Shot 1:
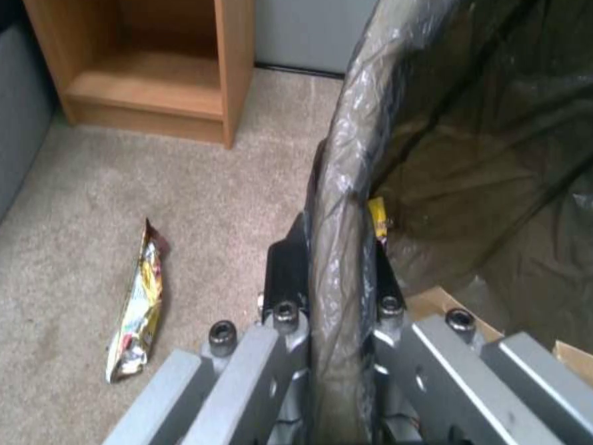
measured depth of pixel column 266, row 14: 91.4 cm
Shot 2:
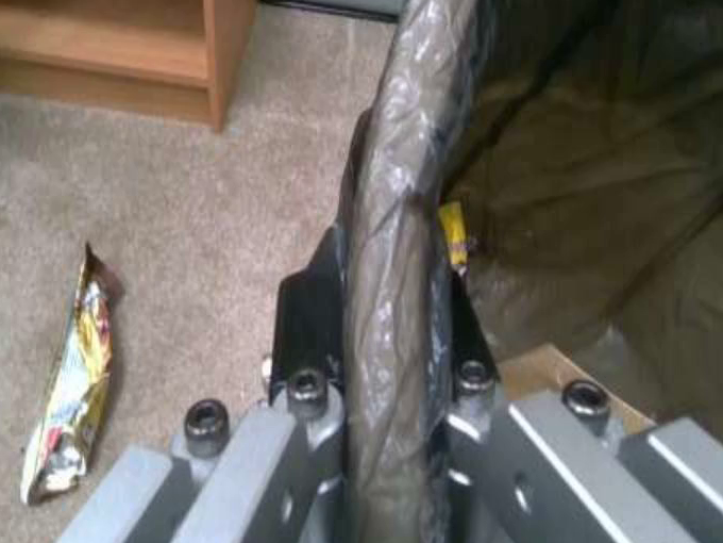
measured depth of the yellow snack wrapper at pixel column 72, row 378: 52.6 cm
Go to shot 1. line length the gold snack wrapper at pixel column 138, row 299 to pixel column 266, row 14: 67.2 cm
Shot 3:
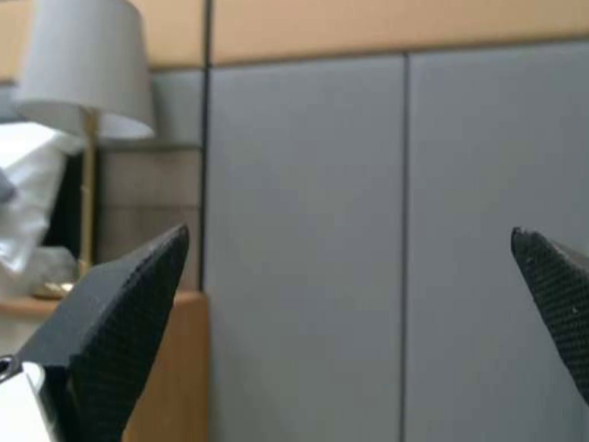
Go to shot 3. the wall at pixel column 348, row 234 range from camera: 93.1 cm
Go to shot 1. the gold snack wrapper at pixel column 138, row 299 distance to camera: 54.2 cm
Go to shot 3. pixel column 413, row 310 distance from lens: 88.5 cm
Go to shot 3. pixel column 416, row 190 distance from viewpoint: 87.3 cm
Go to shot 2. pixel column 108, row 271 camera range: 61.9 cm
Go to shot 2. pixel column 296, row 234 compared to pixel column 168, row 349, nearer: Pixel column 168, row 349
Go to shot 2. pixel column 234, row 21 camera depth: 78.1 cm
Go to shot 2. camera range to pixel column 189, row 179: 72.4 cm
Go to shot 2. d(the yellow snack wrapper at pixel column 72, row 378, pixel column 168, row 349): 9.8 cm
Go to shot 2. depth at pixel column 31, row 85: 76.3 cm
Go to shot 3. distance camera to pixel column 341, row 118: 93.1 cm
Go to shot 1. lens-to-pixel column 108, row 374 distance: 47.0 cm
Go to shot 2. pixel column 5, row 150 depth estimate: 68.5 cm
